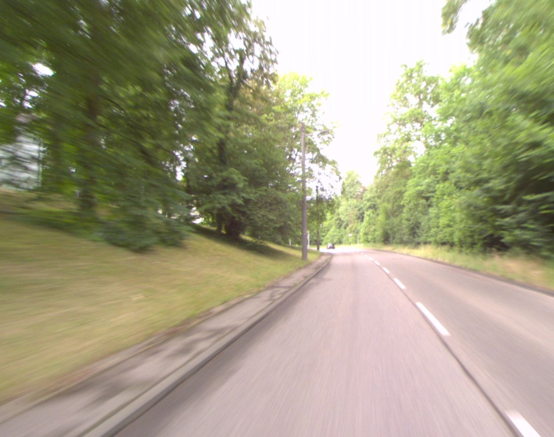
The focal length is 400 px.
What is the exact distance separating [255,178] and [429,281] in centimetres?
1287

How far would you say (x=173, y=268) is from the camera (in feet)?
40.3

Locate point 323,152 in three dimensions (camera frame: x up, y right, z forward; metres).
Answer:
(8.32, 6.37, 51.39)

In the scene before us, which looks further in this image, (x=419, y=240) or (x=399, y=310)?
(x=419, y=240)

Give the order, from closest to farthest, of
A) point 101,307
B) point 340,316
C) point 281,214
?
1. point 101,307
2. point 340,316
3. point 281,214

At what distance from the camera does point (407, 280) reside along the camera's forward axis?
582 inches

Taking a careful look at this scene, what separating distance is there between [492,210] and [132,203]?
42.6 feet

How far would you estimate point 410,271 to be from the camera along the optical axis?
59.9 feet

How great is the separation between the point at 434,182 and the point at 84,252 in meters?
26.9

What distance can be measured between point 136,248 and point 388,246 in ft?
138

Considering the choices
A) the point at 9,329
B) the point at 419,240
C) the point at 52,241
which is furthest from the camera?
the point at 419,240

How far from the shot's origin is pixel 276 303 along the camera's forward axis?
10576 mm

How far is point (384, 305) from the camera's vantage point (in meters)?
9.46

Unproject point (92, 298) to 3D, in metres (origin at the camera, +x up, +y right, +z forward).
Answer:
(-1.48, -3.19, 8.14)

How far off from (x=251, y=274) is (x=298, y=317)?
692 cm

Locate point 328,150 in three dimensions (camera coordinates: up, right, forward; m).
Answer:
(7.74, 6.36, 46.60)

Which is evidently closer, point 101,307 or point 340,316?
point 101,307

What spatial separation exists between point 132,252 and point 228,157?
12.9 m

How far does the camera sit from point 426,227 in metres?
30.4

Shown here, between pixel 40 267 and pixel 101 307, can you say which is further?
pixel 40 267

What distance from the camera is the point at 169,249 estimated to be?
47.8 feet

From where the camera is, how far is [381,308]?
30.4ft

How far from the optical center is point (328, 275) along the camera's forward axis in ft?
62.1
